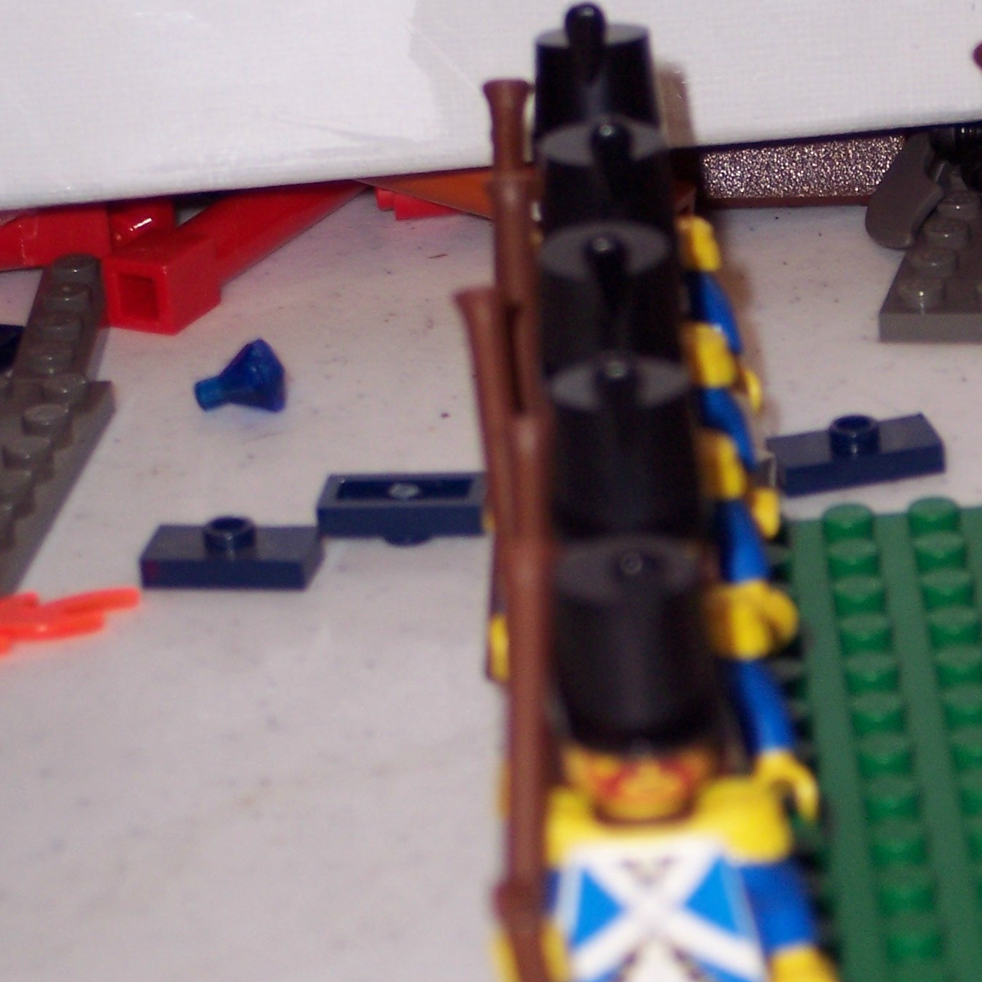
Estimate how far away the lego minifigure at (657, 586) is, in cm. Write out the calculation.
Opposite edges: (622, 354), (666, 818)
Actual size ~ 3.6 cm
Size in the image = sqrt((666 - 622)**2 + (818 - 354)**2) = 466 px
Focal length ~ 5490 px
Depth = focal length * actual size / size in the image = 5490 * 3.6 / 466 = 42.4 cm
